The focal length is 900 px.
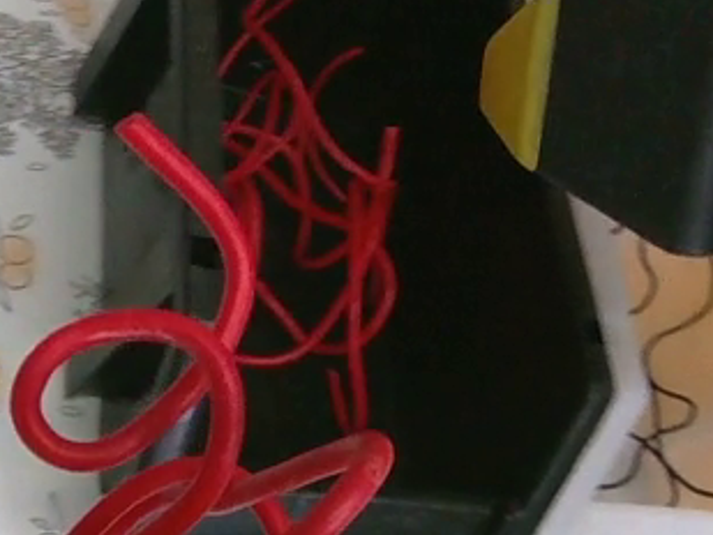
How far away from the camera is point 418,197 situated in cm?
30.1

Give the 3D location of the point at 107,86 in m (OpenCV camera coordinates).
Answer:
(-0.071, -0.052, 0.256)

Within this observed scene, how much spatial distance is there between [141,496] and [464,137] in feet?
0.685

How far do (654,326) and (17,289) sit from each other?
0.794 feet

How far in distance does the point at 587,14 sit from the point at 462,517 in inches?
4.93

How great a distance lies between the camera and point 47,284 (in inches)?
9.49

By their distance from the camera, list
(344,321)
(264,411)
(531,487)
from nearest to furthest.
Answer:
1. (531,487)
2. (264,411)
3. (344,321)

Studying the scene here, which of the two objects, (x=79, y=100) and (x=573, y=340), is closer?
(x=573, y=340)

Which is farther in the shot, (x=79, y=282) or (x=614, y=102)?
(x=79, y=282)

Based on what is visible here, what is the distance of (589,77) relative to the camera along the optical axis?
0.582 feet

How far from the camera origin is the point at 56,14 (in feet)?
0.932

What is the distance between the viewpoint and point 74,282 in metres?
0.246

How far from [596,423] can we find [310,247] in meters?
0.105

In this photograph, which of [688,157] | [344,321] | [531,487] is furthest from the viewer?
[344,321]

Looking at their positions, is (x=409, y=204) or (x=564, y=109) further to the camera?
(x=409, y=204)

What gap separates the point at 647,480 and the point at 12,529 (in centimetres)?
22.5

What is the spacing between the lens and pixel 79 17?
0.289m

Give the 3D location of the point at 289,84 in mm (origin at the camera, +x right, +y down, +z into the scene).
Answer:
(-21, -56, 284)

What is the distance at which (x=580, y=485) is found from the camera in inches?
9.51

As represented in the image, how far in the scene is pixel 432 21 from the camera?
0.959 ft

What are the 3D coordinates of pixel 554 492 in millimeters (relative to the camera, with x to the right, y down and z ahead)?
(51, 59, 238)

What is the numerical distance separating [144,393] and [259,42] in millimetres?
123

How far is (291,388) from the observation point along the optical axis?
0.270 metres
